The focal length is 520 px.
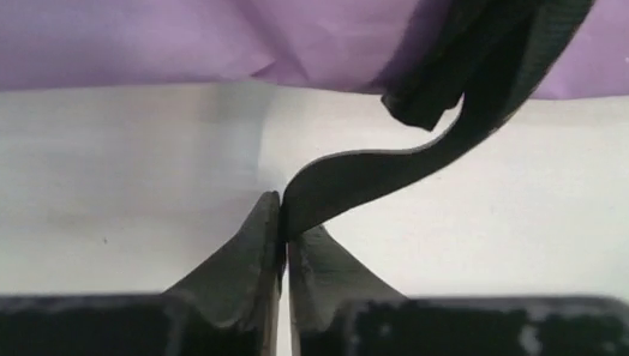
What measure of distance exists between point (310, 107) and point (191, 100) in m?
0.032

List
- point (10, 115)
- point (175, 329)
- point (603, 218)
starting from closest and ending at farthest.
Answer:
1. point (175, 329)
2. point (10, 115)
3. point (603, 218)

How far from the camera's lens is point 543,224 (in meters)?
0.183

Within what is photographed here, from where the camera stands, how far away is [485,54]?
78mm

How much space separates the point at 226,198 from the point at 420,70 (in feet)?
0.300

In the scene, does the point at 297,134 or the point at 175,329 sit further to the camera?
the point at 297,134

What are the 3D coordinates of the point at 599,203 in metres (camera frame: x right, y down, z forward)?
(0.096, 0.008, 0.178)

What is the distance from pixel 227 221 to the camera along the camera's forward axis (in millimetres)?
166

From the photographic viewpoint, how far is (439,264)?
191 mm

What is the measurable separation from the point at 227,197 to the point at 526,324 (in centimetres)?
13.2

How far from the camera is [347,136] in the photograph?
0.490ft

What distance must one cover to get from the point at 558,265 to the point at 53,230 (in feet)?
0.585

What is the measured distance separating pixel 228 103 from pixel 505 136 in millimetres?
83

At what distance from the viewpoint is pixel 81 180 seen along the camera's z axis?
149 mm

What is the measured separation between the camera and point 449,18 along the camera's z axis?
77mm

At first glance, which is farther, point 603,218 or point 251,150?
point 603,218

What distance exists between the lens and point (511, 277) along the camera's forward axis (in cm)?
20.0

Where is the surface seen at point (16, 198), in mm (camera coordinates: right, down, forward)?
(-90, 6, 151)

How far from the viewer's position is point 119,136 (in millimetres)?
141

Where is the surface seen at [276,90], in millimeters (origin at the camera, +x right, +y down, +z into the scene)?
(-10, -24, 137)

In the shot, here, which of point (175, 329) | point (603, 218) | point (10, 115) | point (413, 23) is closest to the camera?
point (175, 329)

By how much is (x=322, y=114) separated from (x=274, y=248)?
0.176ft

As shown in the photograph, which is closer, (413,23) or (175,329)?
(175,329)
